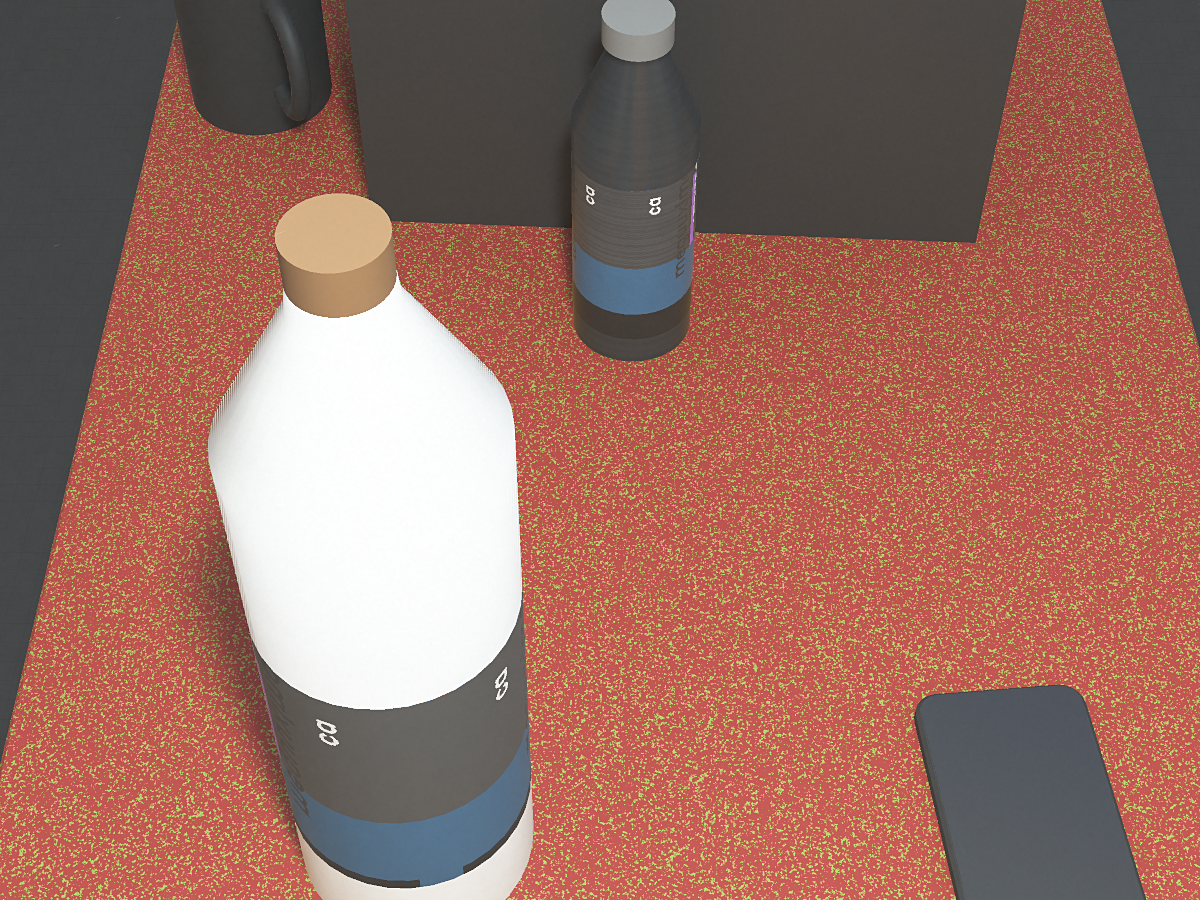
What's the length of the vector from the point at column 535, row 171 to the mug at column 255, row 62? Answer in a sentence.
A string stretched from the point at column 535, row 171 to the mug at column 255, row 62 would measure 0.159 m.

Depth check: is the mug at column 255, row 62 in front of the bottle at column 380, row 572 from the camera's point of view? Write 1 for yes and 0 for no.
0

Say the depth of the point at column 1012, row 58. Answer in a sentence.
The camera is separated from the point at column 1012, row 58 by 0.849 m.

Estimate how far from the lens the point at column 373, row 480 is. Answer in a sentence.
The distance between the lens and the point at column 373, row 480 is 0.509 m.

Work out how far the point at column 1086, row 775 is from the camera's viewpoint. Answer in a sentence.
The range from the camera to the point at column 1086, row 775 is 0.729 m.

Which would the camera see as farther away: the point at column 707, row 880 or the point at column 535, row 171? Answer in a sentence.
Of the two, the point at column 707, row 880 and the point at column 535, row 171, the farther is the point at column 535, row 171.

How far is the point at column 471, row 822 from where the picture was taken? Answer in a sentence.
From the look of it, the point at column 471, row 822 is 0.643 m from the camera.

